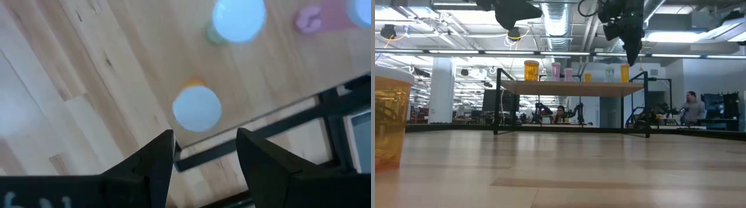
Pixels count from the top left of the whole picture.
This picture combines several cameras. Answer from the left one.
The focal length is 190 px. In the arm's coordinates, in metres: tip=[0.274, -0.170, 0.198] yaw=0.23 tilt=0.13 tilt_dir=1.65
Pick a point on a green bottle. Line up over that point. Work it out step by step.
Green bottle: at (237, 20)
Going straight down, the gripper lands at: (205, 133)
Error right in the image ≈ 0.013 m
Error up in the image ≈ 0.062 m
Image right, in the arm's axes = (cos(yaw), sin(yaw)) = (cos(0.23), sin(0.23)) = (0.974, 0.228)
Image up, in the arm's axes = (-sin(yaw), cos(yaw)) = (-0.228, 0.974)
Move = error right × image right + error up × image up = 0.013 × (0.974, 0.228) + 0.062 × (-0.228, 0.974) = (-0.001, 0.063) m
Target = tip + move = (0.274, -0.170) + (-0.001, 0.063) = (0.273, -0.107) m
Length of the move = √((-0.001)² + 0.063²) = 0.063 m
Lined up to begin with (within 0.02 m)? 0.063 ≥ 0.02, so no
